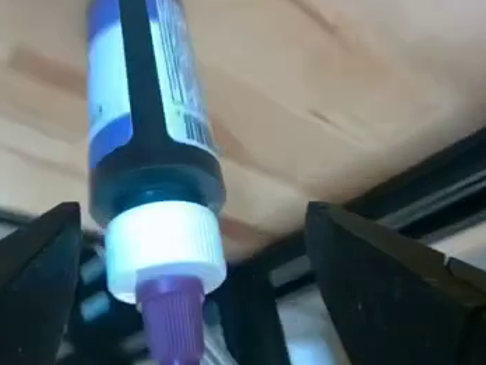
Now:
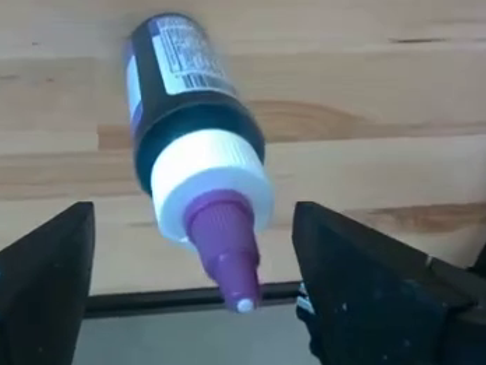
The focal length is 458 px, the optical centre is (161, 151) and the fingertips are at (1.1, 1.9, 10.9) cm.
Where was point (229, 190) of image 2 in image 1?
[192, 277]
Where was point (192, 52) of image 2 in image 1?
[189, 76]
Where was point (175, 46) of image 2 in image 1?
[175, 57]
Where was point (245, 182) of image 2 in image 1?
[207, 271]
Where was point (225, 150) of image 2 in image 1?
[201, 239]
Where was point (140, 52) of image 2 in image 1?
[132, 31]
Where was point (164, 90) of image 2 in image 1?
[164, 126]
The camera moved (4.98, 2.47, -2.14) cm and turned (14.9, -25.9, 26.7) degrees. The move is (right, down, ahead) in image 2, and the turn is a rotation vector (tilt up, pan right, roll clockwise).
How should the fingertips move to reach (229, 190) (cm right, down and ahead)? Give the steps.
Same point in image 1: (192, 277)
Lens distortion: small
Without the rotation = (192, 277) rotated by (-14.9, 25.9, -26.7) degrees = (545, 360)
Shift in x = 545 - 229 = 316 px
Pixels from centre = 545 - 161 = 384 px
Depth = (focal length × move right - pixels from centre × move ahead) / shift = (458 × 4.98 - 384 × (-2.14)) / 316 = (2280.84 - (-821.76)) / 316 = 3102.6 / 316 = 9.8 cm
Right of the camera = (x - centre x) × depth / focal length = (229 - 161) × 9.8 / 458 = 1.5 cm
Down from the camera = (y - centre y) × depth / focal length = (190 - 151) × 9.8 / 458 = 0.8 cm
From the fingertips = (right, down, depth) - fingertips = (1.5, 0.8, 9.8) - (1.1, 1.9, 10.9) = (0.4, -1.1, -1.1) cm
If I closed now, would that point be between the fingertips? maybe
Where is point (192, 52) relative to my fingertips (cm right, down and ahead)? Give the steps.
Same point in image 1: (189, 76)
Lens distortion: small
Without the rotation = (189, 76) rotated by (-14.9, 25.9, -26.7) degrees = (395, 134)
Shift in x = 395 - 192 = 203 px
Pixels from centre = 395 - 161 = 234 px
Depth = (focal length × move right - pixels from centre × move ahead) / shift = (458 × 4.98 - 234 × (-2.14)) / 203 = (2280.84 - (-500.76)) / 203 = 2781.6 / 203 = 13.7 cm
Right of the camera = (x - centre x) × depth / focal length = (192 - 161) × 13.7 / 458 = 0.9 cm
Down from the camera = (y - centre y) × depth / focal length = (52 - 151) × 13.7 / 458 = -3.0 cm
From the fingertips = (right, down, depth) - fingertips = (0.9, -3.0, 13.7) - (1.1, 1.9, 10.9) = (-0.2, -4.9, 2.8) cm
If I closed now, would that point be between the fingertips? no
